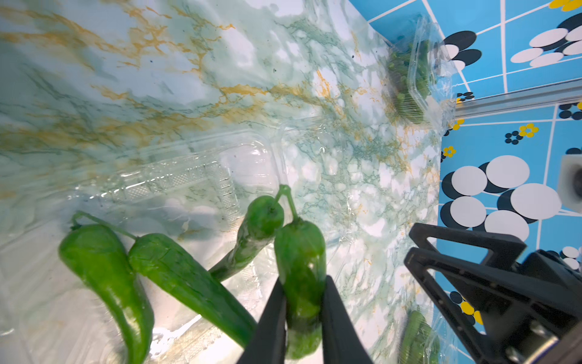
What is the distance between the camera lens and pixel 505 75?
453 mm

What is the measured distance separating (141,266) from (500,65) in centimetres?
65.0

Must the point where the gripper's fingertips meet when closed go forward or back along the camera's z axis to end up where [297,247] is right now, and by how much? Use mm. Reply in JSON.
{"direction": "back", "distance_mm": 18}

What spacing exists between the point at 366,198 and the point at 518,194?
0.463 m

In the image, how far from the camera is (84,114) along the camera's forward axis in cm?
12.2

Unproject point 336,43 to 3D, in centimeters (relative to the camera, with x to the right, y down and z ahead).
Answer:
(5.0, -16.2, 27.6)

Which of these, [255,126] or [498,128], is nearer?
[255,126]

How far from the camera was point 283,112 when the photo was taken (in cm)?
21.8

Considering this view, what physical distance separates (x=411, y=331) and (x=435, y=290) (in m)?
0.366

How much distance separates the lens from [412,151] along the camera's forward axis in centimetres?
45.0

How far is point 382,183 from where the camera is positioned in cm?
36.0

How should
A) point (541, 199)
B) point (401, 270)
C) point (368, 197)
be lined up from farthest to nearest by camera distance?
point (541, 199)
point (401, 270)
point (368, 197)

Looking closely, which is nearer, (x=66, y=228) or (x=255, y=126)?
(x=66, y=228)

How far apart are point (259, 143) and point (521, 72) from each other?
58.7 cm

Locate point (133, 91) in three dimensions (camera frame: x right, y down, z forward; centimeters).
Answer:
(-11.2, -5.0, 13.7)

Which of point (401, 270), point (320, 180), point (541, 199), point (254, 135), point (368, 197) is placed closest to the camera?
point (254, 135)

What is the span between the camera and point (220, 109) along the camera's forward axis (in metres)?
0.175

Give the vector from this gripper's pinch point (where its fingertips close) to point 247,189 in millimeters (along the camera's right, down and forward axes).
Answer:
(-49, -35, 95)

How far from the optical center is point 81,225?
0.398 feet

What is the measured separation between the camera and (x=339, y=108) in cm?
28.0

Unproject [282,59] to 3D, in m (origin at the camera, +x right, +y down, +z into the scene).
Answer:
(-0.019, -0.112, 0.217)

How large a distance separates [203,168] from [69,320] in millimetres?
111

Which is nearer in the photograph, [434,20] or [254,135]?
[254,135]

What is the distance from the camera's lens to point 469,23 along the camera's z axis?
0.335 metres

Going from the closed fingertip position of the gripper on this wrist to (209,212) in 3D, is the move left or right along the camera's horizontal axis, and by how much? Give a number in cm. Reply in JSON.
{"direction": "left", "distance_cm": 7.5}

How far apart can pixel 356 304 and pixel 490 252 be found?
0.200 meters

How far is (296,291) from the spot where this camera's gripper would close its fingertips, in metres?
0.021
